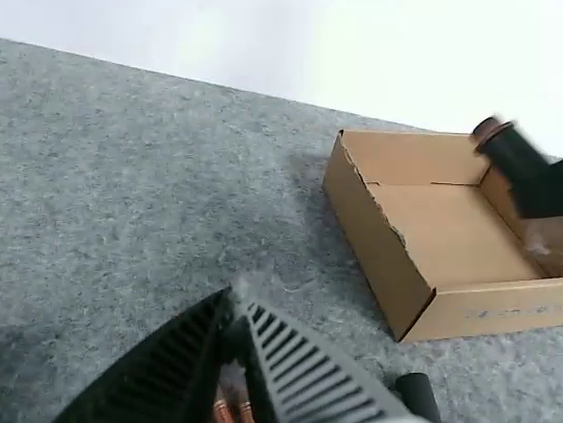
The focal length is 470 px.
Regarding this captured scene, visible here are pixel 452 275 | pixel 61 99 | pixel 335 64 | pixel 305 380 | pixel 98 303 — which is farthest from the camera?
pixel 335 64

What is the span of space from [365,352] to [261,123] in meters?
0.23

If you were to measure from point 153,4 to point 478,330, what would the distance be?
362 millimetres

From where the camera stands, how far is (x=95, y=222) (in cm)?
30.0

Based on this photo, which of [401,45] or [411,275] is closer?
[411,275]

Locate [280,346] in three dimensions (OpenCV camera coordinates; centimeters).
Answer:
(0.0, 2.9, 10.3)

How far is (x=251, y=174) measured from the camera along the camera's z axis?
37.0 cm

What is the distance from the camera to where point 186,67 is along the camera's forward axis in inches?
17.78

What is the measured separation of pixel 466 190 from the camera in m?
0.41

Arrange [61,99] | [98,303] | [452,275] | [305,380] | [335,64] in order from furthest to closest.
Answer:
[335,64], [61,99], [452,275], [98,303], [305,380]

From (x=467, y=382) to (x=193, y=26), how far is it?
356mm

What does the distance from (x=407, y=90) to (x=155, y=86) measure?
0.784 feet

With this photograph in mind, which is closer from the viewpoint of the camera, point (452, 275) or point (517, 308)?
point (517, 308)

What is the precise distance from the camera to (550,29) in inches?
16.67

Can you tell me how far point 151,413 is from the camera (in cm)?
8.3

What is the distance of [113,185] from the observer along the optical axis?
0.33 metres

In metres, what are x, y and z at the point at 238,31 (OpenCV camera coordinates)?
(-0.039, -0.160, 0.428)

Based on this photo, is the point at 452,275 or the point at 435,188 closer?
the point at 452,275

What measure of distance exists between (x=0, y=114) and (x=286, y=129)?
0.23 meters

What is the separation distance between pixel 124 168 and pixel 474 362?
0.875 feet

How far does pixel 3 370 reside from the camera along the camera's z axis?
0.723 ft

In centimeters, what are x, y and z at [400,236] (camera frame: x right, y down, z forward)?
(6.8, 1.4, 27.5)

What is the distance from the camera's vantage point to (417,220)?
0.37 meters
